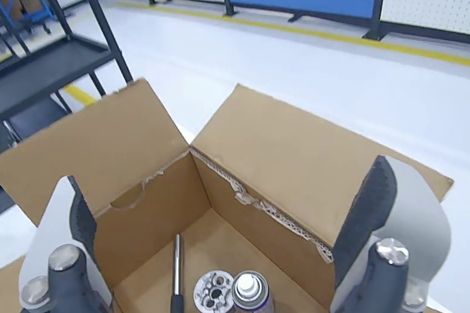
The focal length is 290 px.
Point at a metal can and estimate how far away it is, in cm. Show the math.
Pixel: (251, 294)
Edges: (236, 306), (270, 295)
Apparent span = √((270 − 236)² + (306 − 295)²) = 36 px
Real span ≈ 3.9 cm
Distance from the camera = focal length × real span ÷ apparent span = 290 × 3.9 ÷ 36 = 31.4 cm
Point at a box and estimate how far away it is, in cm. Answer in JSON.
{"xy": [147, 185], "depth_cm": 41.2}
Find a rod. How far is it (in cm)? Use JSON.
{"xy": [177, 301], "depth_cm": 41.2}
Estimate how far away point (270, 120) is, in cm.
39.1
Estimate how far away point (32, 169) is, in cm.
34.7
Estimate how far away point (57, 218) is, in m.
0.095
